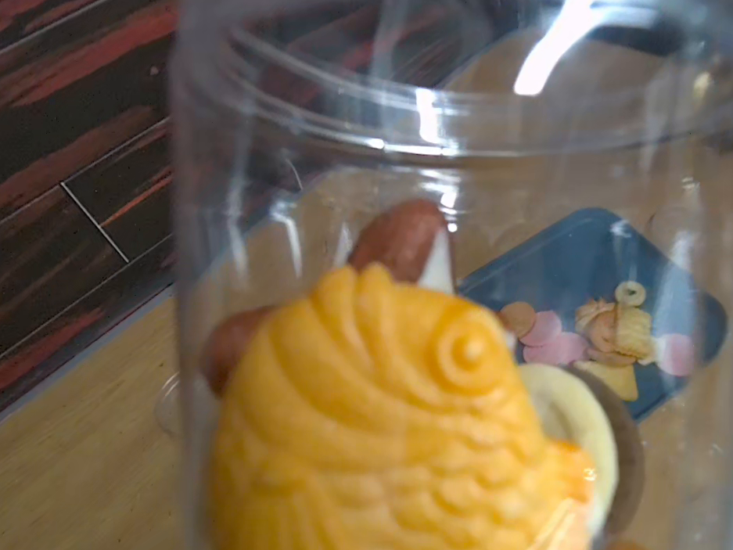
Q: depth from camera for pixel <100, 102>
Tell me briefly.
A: In camera coordinates, pixel <100, 102> has a depth of 56.2 centimeters.
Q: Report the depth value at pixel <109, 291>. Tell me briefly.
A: Pixel <109, 291> appears at a camera distance of 64.1 centimeters.
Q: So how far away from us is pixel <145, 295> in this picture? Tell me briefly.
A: The distance from the camera to pixel <145, 295> is 67.1 centimeters.
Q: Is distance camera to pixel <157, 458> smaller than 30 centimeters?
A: no
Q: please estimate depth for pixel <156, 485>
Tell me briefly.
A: The range from the camera to pixel <156, 485> is 49.6 centimeters.
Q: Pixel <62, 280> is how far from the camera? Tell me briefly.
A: The z-distance from the camera to pixel <62, 280> is 60.4 centimeters.
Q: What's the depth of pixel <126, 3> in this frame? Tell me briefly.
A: The depth of pixel <126, 3> is 54.4 centimeters.
